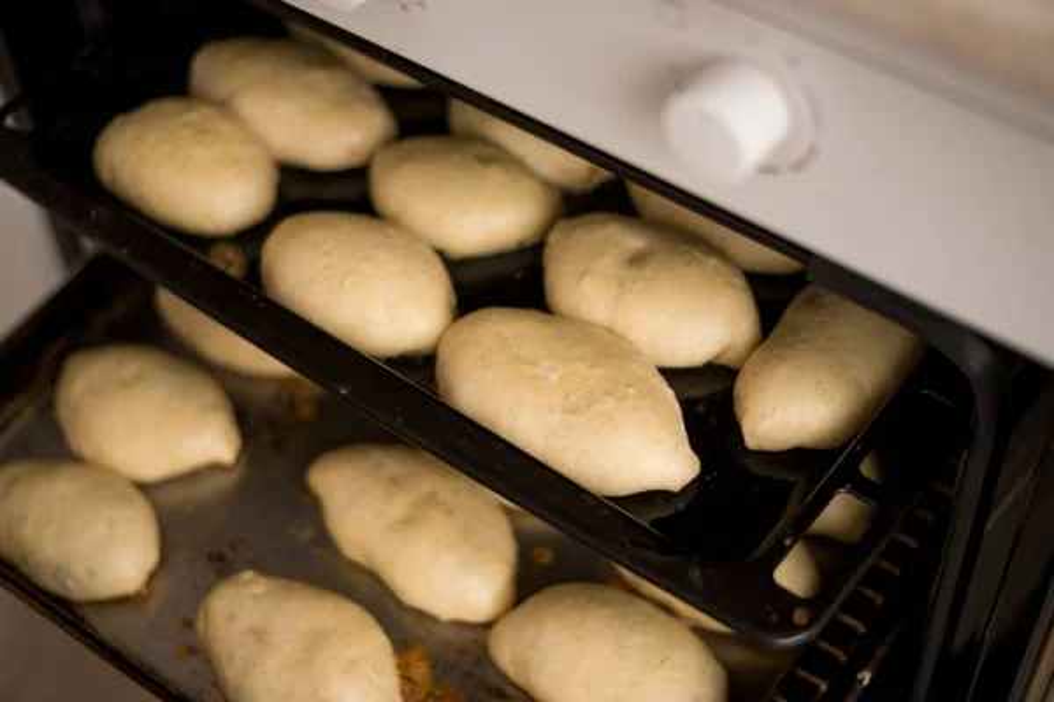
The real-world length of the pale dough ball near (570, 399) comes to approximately 12.2cm.
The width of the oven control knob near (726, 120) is 4.1cm.
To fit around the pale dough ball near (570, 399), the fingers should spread 6.3cm.
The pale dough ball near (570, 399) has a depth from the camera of 82.7cm.
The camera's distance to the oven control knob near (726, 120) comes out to 61.2cm.
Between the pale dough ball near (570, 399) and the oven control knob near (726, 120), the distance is 23.9cm.
